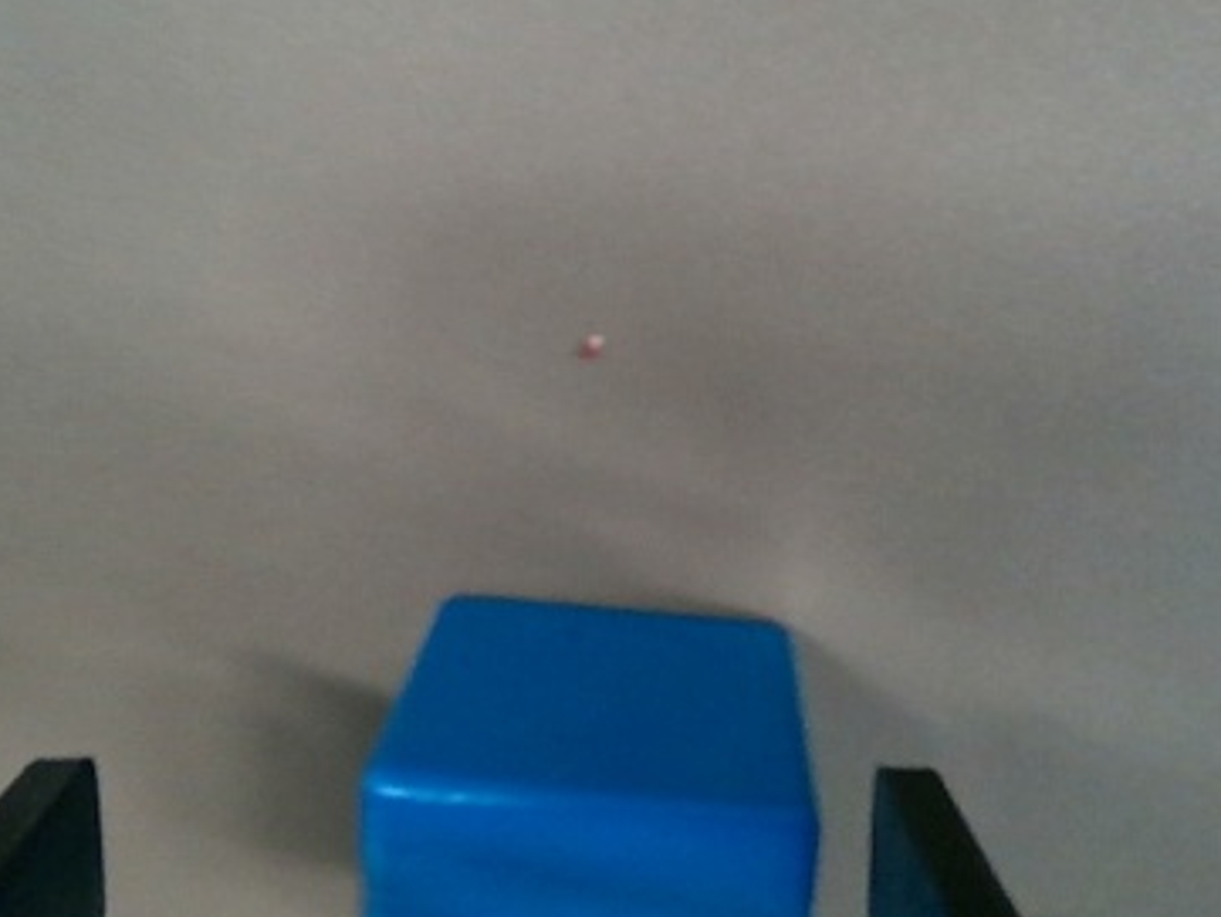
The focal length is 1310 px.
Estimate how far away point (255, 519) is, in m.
0.188
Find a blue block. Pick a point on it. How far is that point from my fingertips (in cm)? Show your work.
Where the fingertips would meet: at (500, 800), depth ≈ 16.4 cm
Blue block: at (590, 810), depth ≈ 14.2 cm
Forward = object depth - fingertip depth = 14.2 - 16.4 = -2.2 cm
Right of the fingertips ≈ 1.1 cm
Down from the fingertips ≈ -0.7 cm
Distance = √(forward² + right² + down²) = √((-2.2)² + 1.1² + (-0.7)²) = 2.6 cm
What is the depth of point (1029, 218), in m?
0.171
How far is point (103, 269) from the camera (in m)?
0.181
